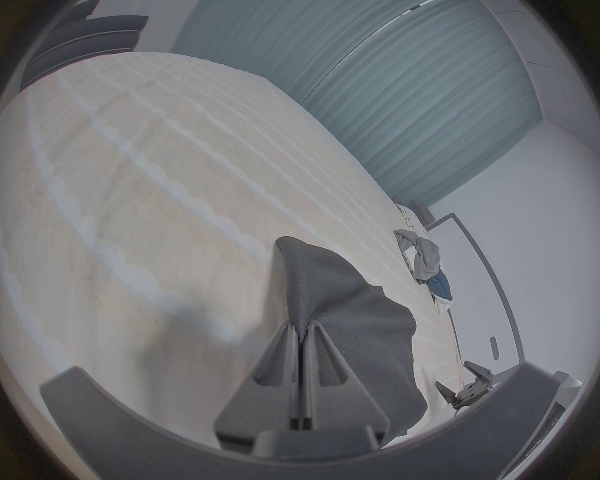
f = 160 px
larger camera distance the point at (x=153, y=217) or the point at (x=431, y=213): point at (x=431, y=213)
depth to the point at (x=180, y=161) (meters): 0.13
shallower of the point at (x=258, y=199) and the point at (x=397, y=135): point at (x=258, y=199)
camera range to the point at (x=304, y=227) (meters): 0.21
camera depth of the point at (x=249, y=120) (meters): 0.27
